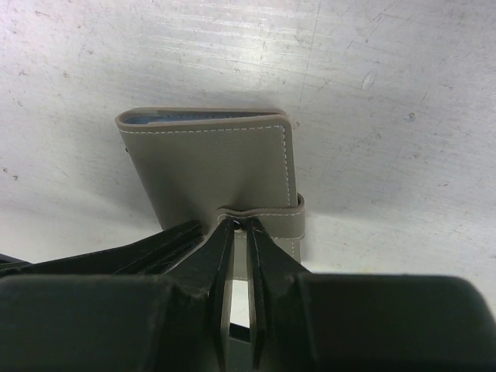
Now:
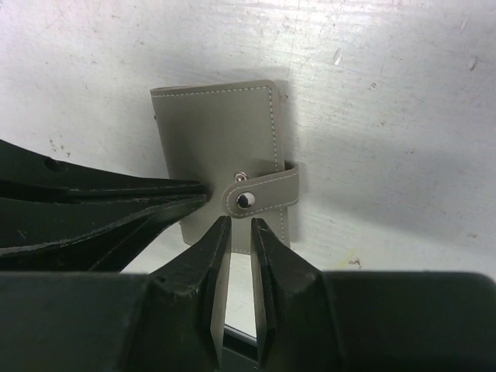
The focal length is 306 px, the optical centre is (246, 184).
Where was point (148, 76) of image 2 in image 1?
[106, 94]
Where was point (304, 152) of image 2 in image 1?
[318, 182]
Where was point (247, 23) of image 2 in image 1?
[243, 33]
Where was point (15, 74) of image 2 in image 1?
out of view
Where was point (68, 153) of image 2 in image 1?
[15, 176]
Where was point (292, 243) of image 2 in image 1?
[302, 262]
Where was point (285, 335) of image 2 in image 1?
on the gripper
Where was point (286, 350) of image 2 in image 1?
on the gripper
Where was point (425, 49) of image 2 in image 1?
[485, 76]
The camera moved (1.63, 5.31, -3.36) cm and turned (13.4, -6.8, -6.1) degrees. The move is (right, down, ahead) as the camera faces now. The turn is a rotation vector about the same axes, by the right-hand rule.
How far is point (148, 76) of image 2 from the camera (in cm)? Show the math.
In image 1: (106, 94)
Lens distortion: small
With the camera's turn undone = (106, 94) rotated by (-13.4, 6.8, 6.1) degrees = (158, 159)
Disparity in y = 159 − 76 = 83 px
Pixels from centre = 159 − 184 = -25 px
Depth = (focal length × move down − pixels from centre × move ahead) / disparity = (306 × 5.31 − (-25) × (-3.36)) / 83 = (1624.86 − 84) / 83 = 1540.86 / 83 = 18.6 cm
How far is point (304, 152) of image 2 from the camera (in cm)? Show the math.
In image 1: (318, 182)
Lens distortion: small
With the camera's turn undone = (318, 182) rotated by (-13.4, 6.8, 6.1) degrees = (356, 266)
Disparity in y = 266 − 152 = 114 px
Pixels from centre = 266 − 184 = 82 px
Depth = (focal length × move down − pixels from centre × move ahead) / disparity = (306 × 5.31 − 82 × (-3.36)) / 114 = (1624.86 − (-275.52)) / 114 = 1900.38 / 114 = 16.7 cm
